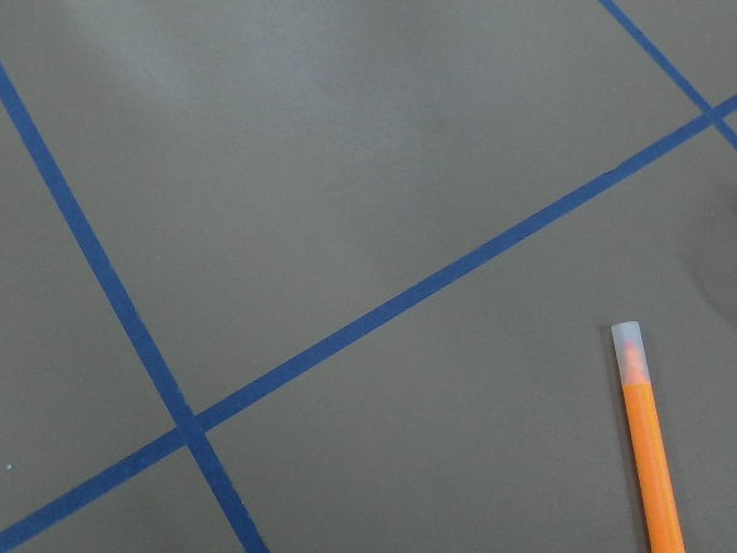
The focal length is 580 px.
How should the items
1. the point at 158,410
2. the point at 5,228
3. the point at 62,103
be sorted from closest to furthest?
the point at 158,410 → the point at 5,228 → the point at 62,103

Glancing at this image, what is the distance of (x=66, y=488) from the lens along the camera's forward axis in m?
0.283

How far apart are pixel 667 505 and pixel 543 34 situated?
1.040 ft

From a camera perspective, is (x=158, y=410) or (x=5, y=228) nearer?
(x=158, y=410)

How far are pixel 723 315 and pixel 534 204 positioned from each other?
134mm

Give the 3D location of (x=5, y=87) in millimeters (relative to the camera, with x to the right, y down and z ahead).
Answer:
(-220, -115, 352)

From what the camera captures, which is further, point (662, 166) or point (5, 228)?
point (662, 166)

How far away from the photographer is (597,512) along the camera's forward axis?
1.027 ft

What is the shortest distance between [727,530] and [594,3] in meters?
0.364

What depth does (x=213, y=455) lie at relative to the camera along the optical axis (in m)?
0.297

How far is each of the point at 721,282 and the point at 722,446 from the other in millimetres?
102

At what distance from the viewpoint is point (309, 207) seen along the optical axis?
35.1 cm

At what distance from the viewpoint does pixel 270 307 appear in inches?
12.88

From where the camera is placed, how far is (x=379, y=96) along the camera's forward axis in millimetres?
385

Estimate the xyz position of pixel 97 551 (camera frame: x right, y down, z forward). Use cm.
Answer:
(-13.0, 13.2, 27.6)

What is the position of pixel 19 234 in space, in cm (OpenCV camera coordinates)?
(-19.4, -2.3, 32.3)

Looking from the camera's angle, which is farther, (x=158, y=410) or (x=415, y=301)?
(x=415, y=301)

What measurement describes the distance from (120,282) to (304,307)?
0.102 m

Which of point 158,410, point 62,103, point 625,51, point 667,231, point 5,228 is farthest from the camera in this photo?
point 625,51

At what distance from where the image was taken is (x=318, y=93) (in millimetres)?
380

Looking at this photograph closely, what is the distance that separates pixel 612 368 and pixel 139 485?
267 mm

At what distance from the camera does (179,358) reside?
1.021 feet

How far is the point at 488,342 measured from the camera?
337mm
